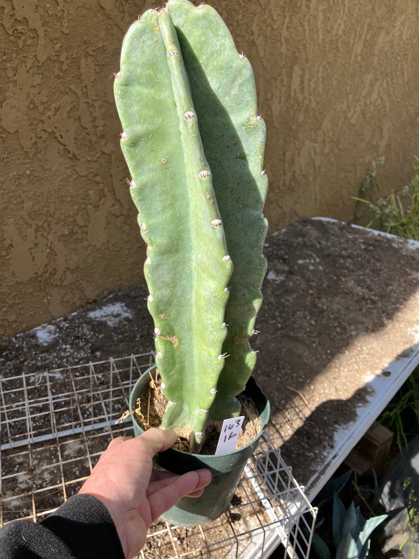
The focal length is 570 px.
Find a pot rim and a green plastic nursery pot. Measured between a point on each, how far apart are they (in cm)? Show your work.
Pot rim: pixel (193, 452), depth: about 62.5 cm
Green plastic nursery pot: pixel (213, 463), depth: about 59.2 cm
Difference across the image: about 2.2 cm
Depth difference = 62.5 - 59.2 = 3.3 cm
Straight-line distance = sqrt(difference across the image^2 + depth difference^2) = sqrt(2.2^2 + 3.3^2) = 4.0 cm
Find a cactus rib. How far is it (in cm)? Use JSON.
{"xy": [175, 221], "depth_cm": 55.3}
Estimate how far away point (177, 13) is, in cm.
53.5
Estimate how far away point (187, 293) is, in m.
0.58
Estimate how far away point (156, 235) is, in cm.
54.8
